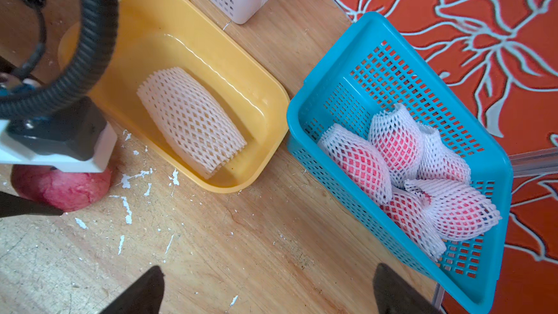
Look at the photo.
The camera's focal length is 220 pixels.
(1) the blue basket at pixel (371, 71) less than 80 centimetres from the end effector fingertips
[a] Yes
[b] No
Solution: a
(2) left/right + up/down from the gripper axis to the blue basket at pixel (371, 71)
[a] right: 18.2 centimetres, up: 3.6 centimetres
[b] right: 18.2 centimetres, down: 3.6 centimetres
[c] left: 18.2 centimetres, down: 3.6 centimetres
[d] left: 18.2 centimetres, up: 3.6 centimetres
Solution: a
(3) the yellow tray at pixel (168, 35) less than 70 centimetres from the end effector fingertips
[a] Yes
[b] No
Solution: a
